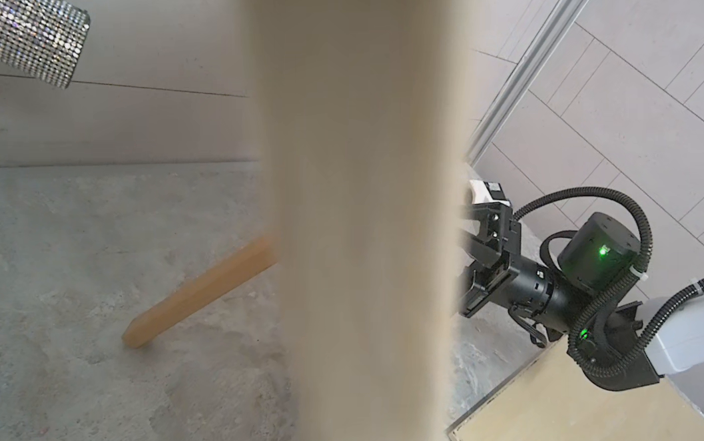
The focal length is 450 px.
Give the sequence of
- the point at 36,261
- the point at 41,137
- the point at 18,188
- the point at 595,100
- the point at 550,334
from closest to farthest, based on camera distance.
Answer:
the point at 36,261 → the point at 18,188 → the point at 41,137 → the point at 550,334 → the point at 595,100

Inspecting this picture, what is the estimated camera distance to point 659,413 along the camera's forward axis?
55.9 cm

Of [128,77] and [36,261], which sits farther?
[128,77]

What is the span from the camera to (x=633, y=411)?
1.770 ft

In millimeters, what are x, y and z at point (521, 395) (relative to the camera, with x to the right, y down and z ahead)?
(191, 185, 478)

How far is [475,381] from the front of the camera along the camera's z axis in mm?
466

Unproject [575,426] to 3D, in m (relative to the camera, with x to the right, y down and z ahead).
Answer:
(0.256, 0.221, 0.478)

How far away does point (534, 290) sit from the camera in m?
0.458

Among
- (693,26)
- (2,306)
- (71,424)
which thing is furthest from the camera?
(693,26)

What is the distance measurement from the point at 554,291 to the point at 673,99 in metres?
0.452

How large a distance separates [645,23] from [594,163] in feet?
0.729

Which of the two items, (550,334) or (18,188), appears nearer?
(18,188)

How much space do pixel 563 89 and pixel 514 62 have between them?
104mm

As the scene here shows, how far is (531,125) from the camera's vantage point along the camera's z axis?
2.796ft

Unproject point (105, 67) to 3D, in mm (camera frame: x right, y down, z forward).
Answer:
(-220, -129, 436)

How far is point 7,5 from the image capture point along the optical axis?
0.220 metres

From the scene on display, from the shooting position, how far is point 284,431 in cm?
34.9

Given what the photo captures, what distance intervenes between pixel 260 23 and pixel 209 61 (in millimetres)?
459

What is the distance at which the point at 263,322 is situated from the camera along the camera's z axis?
0.410 metres

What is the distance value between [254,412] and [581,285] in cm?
34.2

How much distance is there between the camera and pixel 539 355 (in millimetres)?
539

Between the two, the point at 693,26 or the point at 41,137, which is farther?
the point at 693,26

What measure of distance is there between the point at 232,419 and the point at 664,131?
749 mm
